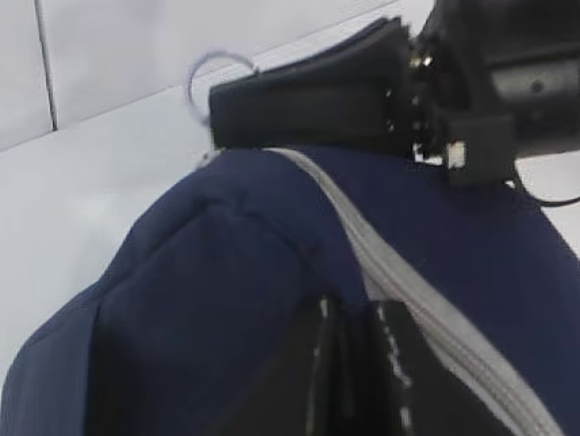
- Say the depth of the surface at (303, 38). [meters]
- 0.557 meters.
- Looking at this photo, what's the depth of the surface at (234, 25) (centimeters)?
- 48.7 centimeters.
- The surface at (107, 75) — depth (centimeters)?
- 44.6 centimeters.
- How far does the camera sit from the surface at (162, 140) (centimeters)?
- 47.0 centimeters.
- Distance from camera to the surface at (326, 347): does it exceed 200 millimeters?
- No.
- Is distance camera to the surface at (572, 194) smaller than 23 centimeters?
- No.
